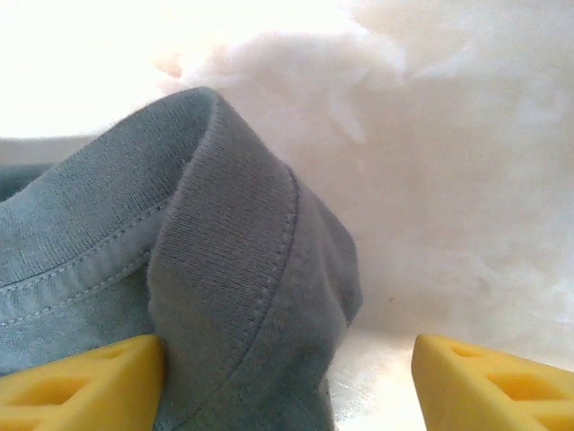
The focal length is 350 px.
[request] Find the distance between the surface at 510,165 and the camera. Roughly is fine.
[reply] 12 cm
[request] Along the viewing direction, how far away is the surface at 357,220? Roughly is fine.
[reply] 12 cm
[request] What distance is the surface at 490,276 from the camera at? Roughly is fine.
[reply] 12 cm
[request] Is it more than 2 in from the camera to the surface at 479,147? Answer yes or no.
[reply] Yes
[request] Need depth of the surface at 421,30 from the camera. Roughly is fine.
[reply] 12 cm
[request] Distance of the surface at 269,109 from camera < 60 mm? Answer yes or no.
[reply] No
